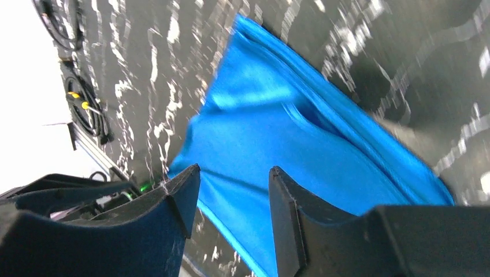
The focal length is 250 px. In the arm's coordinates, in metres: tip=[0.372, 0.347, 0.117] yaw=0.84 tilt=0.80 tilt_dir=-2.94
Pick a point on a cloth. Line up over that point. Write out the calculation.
Cloth: at (278, 119)
Going straight down, the gripper lands at: (304, 126)
Offset right in the image ≈ -0.028 m
Offset up in the image ≈ -0.001 m
Image right, in the arm's axes = (cos(yaw), sin(yaw)) = (cos(0.84), sin(0.84)) = (0.667, 0.745)
Image up, in the arm's axes = (-sin(yaw), cos(yaw)) = (-0.745, 0.667)
Move = offset right × image right + offset up × image up = -0.028 × (0.667, 0.745) + (-0.001) × (-0.745, 0.667) = (-0.018, -0.022) m
Goal = tip + move = (0.372, 0.347) + (-0.018, -0.022) = (0.354, 0.325) m
Distance to move = √((-0.018)² + (-0.022)²) = 0.028 m
Already lined up (within 0.02 m)? 0.028 ≥ 0.02, so no
